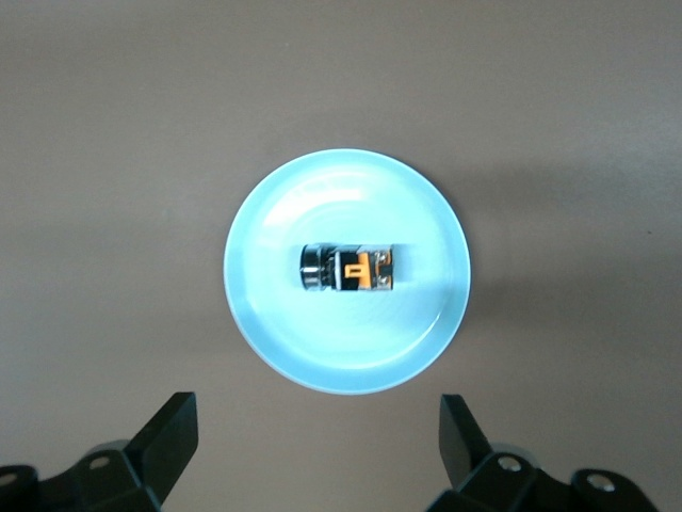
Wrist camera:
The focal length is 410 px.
more distant: the spot at pixel (90, 441) or the spot at pixel (524, 80) = The spot at pixel (90, 441)
further back: the spot at pixel (417, 137) or the spot at pixel (116, 249) = The spot at pixel (116, 249)
the spot at pixel (491, 254) observed depth = 30.5 cm
depth at the spot at pixel (601, 256) = 29.4 cm
range to the spot at pixel (118, 163) = 33.5 cm
the spot at pixel (118, 163) to the spot at pixel (417, 137) straight line = 24.0 cm
